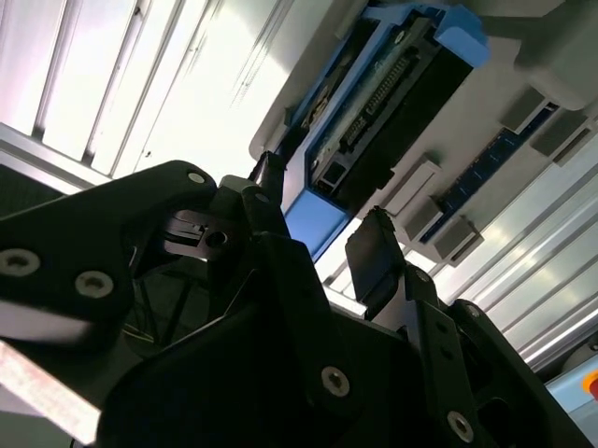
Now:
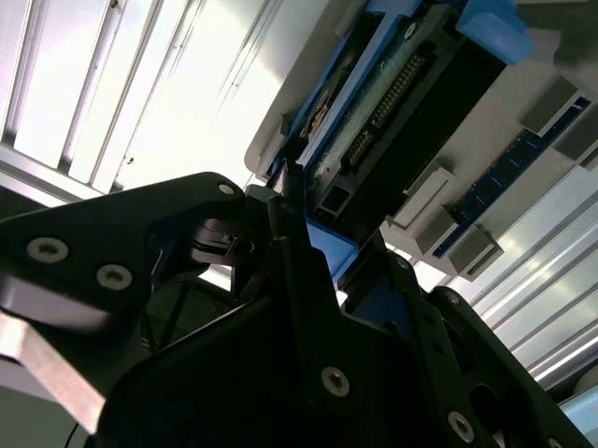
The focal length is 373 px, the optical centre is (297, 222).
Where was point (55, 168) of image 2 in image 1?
[79, 161]
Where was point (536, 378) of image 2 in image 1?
[525, 361]
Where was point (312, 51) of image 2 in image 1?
[315, 54]
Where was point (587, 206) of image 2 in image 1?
[567, 197]
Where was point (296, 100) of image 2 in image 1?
[300, 98]
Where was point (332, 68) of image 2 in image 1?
[333, 70]
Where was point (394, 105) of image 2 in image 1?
[384, 100]
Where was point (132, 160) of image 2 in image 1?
[149, 153]
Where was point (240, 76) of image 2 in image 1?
[250, 76]
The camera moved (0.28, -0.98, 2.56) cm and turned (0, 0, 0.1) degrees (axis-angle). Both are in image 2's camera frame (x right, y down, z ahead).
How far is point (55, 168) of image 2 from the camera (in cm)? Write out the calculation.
Same point in image 1: (79, 161)
Lens distortion: small
Without the rotation = (79, 161) rotated by (0, 0, -0.1) degrees = (79, 161)
Disparity in x = 79 − 55 = 24 px
Pixels from centre = 79 − 297 = -218 px
Depth = (focal length × move right − pixels from centre × move ahead) ÷ disparity = (373 × 0.28 − (-218) × 2.56) ÷ 24 = (104.44 − (-558.08)) ÷ 24 = 662.52 ÷ 24 = 27.6 cm
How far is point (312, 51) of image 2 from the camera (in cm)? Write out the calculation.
Same point in image 1: (315, 54)
Lens distortion: small
Without the rotation = (315, 54) rotated by (0, 0, -0.1) degrees = (315, 54)
Disparity in x = 315 − 312 = 3 px, too small to triangulate
Depth by eye ≈ 23.3 cm
